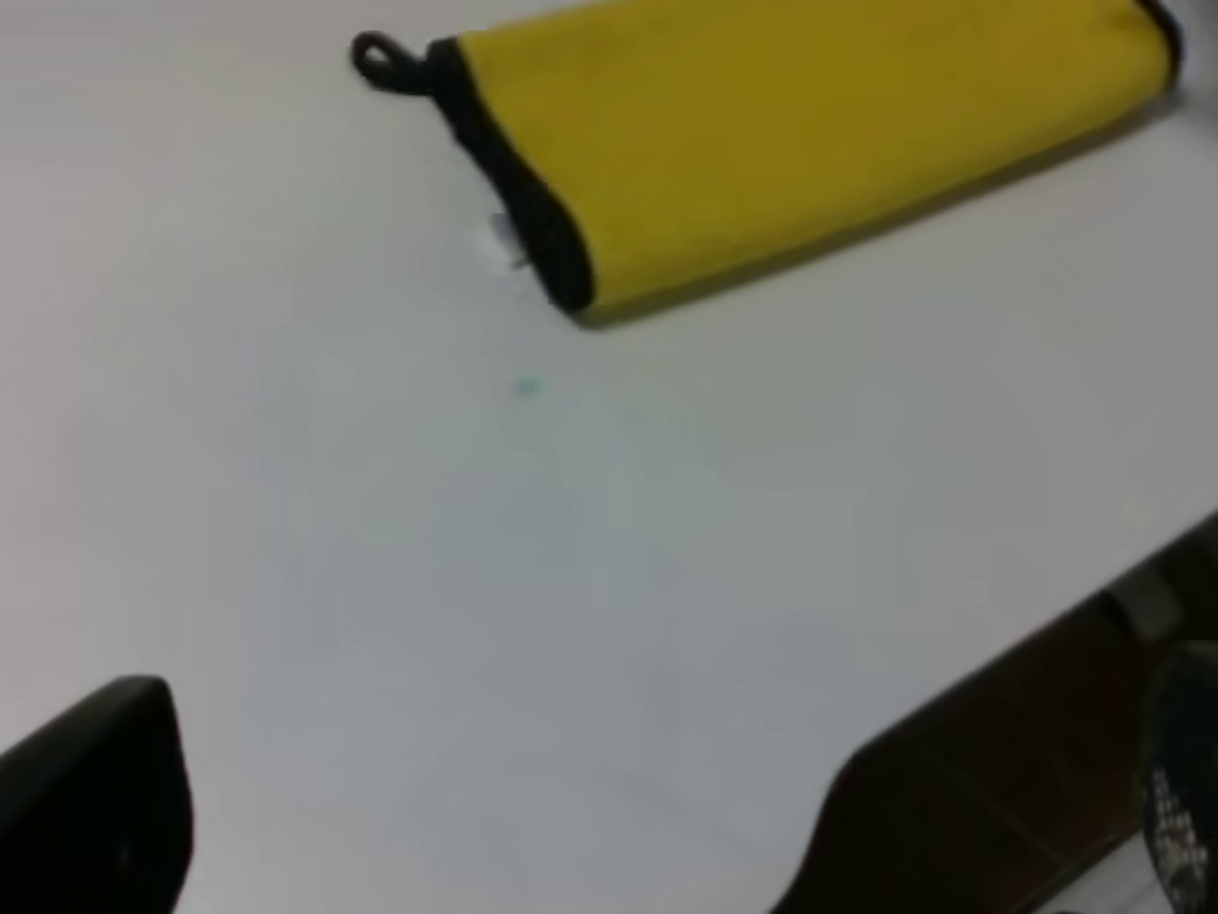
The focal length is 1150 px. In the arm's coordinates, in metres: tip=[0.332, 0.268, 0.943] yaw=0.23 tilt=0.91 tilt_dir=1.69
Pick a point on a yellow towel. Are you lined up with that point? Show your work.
Yellow towel: at (667, 143)
Going straight down, the gripper lands: below the image
Offset right in the image: about 0.046 m
Offset up in the image: about 0.287 m
Image right, in the arm's axes = (cos(yaw), sin(yaw)) = (cos(0.23), sin(0.23)) = (0.974, 0.228)
Image up, in the arm's axes = (-sin(yaw), cos(yaw)) = (-0.228, 0.974)
Move = offset right * image right + offset up * image up = 0.046 * (0.974, 0.228) + 0.287 * (-0.228, 0.974) = (-0.021, 0.290) m
Goal = tip + move = (0.332, 0.268) + (-0.021, 0.290) = (0.311, 0.558) m
Distance to move = sqrt((-0.021)^2 + 0.290^2) = 0.291 m
Lined up (within 0.02 m)? 0.291 >= 0.02, so no
